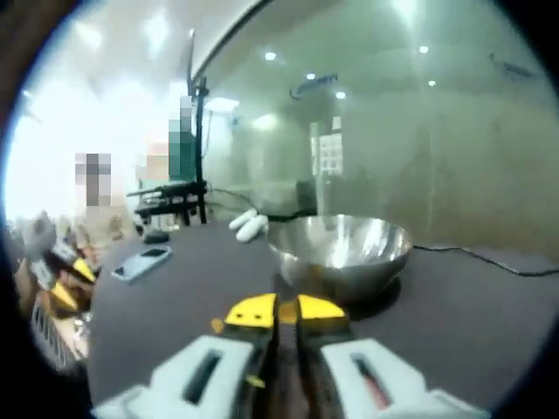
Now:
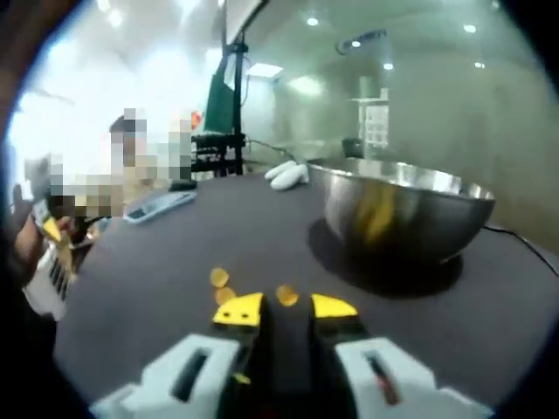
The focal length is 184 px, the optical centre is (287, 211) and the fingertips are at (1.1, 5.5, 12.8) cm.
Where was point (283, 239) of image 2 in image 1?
[254, 290]
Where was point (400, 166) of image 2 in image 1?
[340, 219]
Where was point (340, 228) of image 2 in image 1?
[294, 280]
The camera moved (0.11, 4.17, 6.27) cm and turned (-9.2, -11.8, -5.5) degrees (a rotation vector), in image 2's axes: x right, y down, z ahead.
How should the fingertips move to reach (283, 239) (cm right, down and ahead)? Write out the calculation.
Same point in image 1: (254, 290)
Lens distortion: too large to triangulate
Estimated depth ~ 21.8 cm
Right of the camera = (x - centre x) * depth / focal length = (283 - 287) * 21.8 / 184 = -0.5 cm
Down from the camera = (y - centre y) * depth / focal length = (239 - 211) * 21.8 / 184 = 3.3 cm
Offset = (right, down, depth) - fingertips = (-0.5, 3.3, 21.8) - (1.1, 5.5, 12.8) = (-1.6, -2.2, 9.0) cm
Between the fingers? no
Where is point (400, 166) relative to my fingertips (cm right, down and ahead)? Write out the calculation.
Same point in image 1: (340, 219)
Lens distortion: too large to triangulate
Estimated depth ~ 22.6 cm
Right of the camera ~ 16.4 cm
Down from the camera ~ -6.6 cm
Offset = (right, down, depth) - fingertips = (16.4, -6.6, 22.6) - (1.1, 5.5, 12.8) = (15.3, -12.1, 9.8) cm
Between the fingers? no
